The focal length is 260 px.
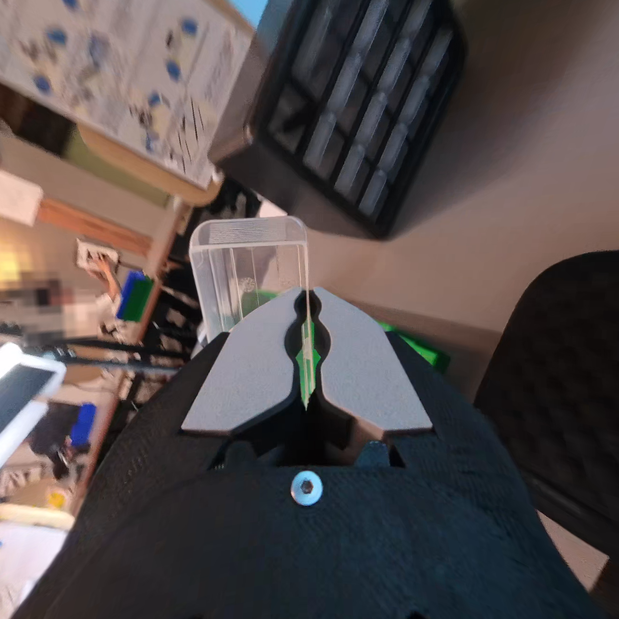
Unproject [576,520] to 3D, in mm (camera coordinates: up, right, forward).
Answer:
(-129, 163, 159)

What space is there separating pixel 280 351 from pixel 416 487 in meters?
0.05

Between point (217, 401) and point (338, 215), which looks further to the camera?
point (338, 215)

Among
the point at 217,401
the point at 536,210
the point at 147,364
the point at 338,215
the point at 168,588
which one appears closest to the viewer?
the point at 168,588

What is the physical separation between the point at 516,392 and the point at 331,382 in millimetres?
197

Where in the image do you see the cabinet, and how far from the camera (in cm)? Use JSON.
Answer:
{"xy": [361, 110], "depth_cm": 28.7}

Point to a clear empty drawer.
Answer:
(248,278)

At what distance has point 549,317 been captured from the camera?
7.67 inches

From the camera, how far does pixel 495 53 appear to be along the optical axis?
312 mm

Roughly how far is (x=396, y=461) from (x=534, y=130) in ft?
1.15

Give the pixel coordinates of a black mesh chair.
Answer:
(552,402)

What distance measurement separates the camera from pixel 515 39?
0.973 feet

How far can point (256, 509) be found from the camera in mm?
47

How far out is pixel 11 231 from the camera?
4.20m

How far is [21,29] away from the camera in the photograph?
390mm

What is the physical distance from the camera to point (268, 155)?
0.24 meters

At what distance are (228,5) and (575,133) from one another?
0.59m

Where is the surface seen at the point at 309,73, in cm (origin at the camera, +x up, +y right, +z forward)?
(21.9, 0.0, 24.1)

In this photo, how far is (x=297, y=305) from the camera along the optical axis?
11.2 centimetres

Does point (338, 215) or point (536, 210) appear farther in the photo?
point (338, 215)
